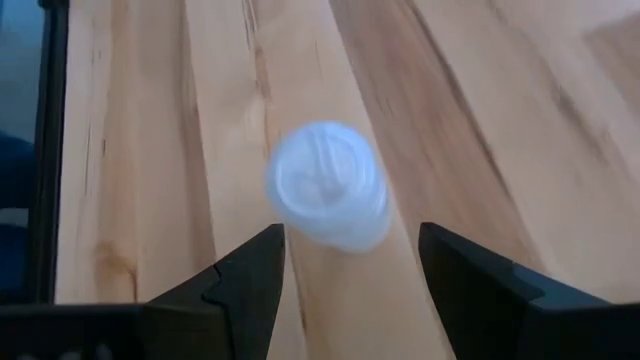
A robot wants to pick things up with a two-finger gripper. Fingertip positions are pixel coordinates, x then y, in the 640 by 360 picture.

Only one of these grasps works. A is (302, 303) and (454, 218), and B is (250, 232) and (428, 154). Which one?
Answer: B

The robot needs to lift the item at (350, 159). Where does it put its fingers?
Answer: [[281, 249], [397, 148]]

